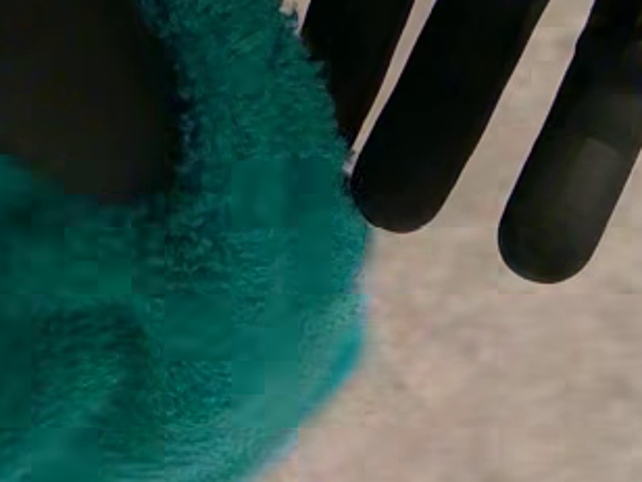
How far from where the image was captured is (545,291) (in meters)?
0.528

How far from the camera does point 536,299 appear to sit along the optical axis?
529mm

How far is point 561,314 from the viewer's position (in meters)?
0.524

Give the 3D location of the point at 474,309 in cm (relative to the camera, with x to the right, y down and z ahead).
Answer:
(10.0, 4.5, 54.2)

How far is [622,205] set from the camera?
1.696ft

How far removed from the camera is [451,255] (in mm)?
549

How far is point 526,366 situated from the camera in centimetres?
52.9

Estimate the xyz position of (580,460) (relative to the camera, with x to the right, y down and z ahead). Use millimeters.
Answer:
(161, 136, 513)

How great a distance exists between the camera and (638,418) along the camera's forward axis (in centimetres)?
50.5

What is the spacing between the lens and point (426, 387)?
54.9 cm

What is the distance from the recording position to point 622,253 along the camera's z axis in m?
0.515

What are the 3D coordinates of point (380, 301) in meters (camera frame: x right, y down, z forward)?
(0.040, 0.041, 0.564)
